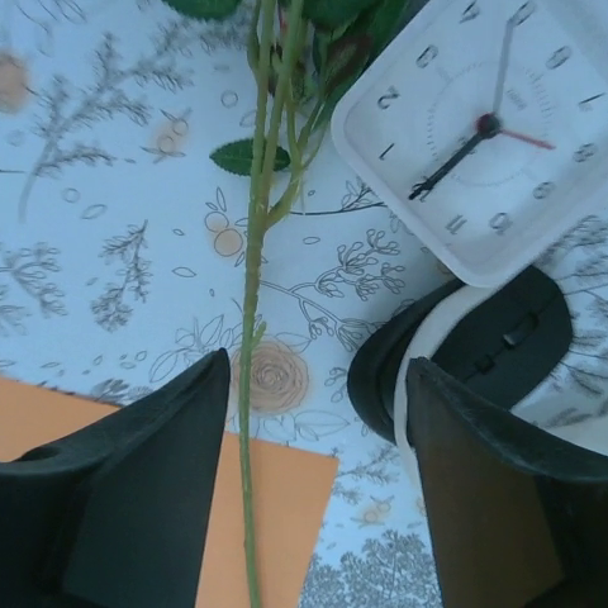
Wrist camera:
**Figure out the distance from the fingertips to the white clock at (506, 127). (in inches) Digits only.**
3.9

